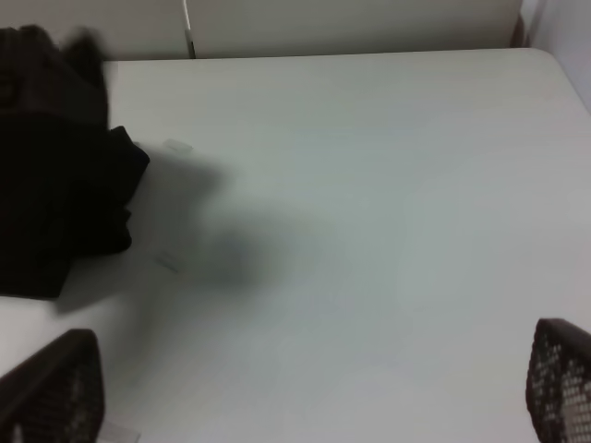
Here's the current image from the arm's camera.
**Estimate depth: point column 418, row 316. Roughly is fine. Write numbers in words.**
forty-three centimetres

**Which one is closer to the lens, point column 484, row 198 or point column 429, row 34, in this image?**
point column 484, row 198

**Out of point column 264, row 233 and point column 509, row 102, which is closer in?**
point column 264, row 233

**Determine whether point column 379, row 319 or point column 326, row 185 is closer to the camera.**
point column 379, row 319

